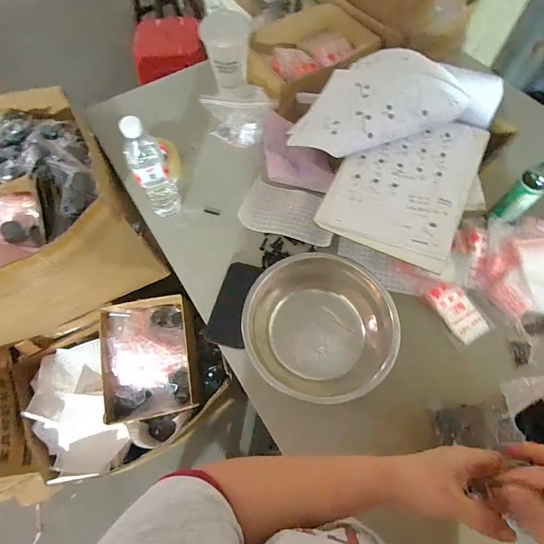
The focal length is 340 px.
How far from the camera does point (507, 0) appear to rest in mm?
846

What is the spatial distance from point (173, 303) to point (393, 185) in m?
0.726

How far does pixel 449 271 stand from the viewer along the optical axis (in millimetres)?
647

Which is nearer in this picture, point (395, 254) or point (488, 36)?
point (395, 254)

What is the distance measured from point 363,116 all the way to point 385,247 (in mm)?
246

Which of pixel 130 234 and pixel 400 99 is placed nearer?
pixel 400 99

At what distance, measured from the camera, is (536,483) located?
296 mm

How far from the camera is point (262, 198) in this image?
2.444ft

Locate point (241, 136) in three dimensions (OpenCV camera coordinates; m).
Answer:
(-0.070, -0.318, 0.802)

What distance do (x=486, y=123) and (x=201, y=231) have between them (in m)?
0.599

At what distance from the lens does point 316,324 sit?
65.5 centimetres

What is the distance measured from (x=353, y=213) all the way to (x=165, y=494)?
491mm

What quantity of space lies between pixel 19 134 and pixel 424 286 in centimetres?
97.0

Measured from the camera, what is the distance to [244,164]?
769 millimetres

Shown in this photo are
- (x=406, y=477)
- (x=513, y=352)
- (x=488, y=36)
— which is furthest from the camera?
(x=488, y=36)

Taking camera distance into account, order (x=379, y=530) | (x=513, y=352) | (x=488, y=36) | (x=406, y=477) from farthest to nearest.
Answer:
(x=488, y=36) → (x=513, y=352) → (x=379, y=530) → (x=406, y=477)

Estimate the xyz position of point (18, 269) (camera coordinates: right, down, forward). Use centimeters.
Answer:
(-48.9, -0.5, 65.8)

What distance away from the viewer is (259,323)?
58.1 cm

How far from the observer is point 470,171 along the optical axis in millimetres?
634

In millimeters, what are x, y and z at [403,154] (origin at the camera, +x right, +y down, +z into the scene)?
(251, -225, 653)

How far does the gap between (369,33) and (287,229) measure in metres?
0.596

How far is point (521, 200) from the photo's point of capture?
63.4 cm
